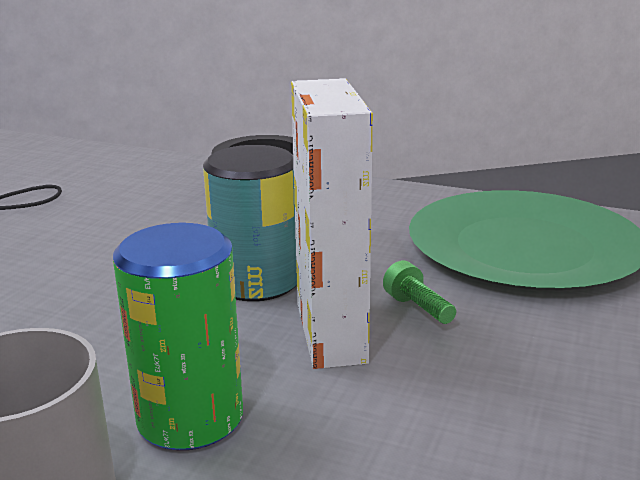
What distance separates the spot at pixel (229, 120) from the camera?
Roughly 296.1 centimetres
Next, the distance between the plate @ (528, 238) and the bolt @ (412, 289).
Roughly 17.4 centimetres
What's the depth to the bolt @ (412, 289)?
Roughly 59.0 centimetres
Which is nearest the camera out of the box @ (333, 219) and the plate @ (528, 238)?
The box
